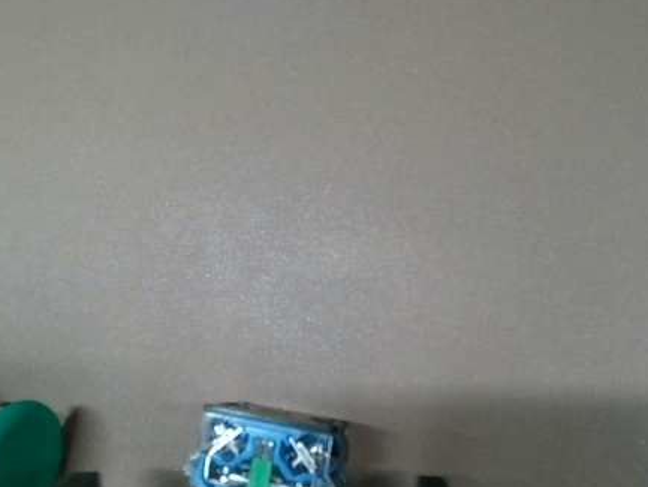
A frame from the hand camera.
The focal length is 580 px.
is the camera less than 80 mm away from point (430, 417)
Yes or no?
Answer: No.
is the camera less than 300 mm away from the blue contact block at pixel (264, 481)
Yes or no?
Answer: Yes.
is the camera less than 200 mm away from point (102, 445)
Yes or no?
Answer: Yes.
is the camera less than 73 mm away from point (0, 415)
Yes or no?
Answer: No.
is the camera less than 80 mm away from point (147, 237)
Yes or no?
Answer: No.
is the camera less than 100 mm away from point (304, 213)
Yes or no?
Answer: No.
